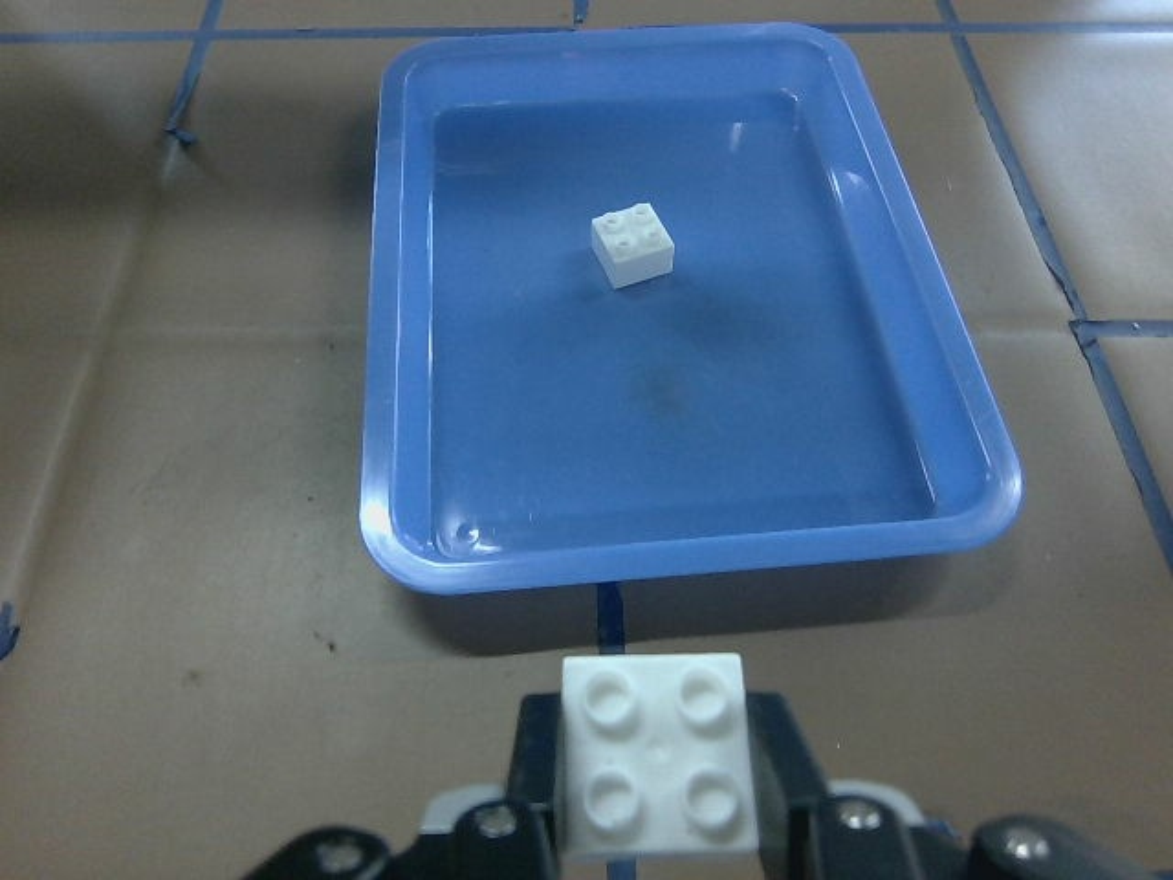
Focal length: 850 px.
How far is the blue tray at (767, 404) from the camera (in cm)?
38.8
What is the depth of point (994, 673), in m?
0.326
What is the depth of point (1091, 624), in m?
0.336
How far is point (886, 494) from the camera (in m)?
0.367
